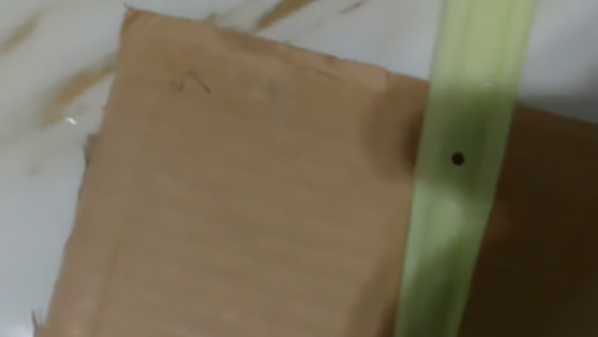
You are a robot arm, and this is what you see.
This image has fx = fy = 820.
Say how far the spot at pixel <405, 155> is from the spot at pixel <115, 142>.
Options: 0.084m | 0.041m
0.084m

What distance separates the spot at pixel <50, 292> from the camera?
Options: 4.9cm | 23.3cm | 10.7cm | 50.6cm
23.3cm

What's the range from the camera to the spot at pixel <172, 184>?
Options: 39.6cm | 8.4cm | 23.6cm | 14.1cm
23.6cm

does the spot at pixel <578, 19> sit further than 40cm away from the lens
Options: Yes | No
No

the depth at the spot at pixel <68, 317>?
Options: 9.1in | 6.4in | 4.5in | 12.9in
9.1in

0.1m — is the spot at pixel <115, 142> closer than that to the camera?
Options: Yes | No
No

